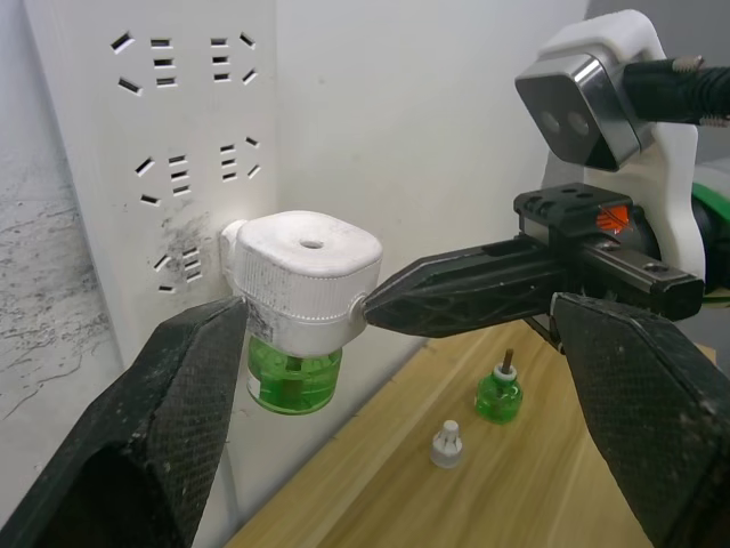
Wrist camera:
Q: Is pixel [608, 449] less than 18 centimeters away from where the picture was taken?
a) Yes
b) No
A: a)
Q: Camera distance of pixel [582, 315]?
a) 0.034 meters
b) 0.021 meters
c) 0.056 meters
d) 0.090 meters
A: d)
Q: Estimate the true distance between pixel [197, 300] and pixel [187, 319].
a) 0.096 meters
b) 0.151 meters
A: b)
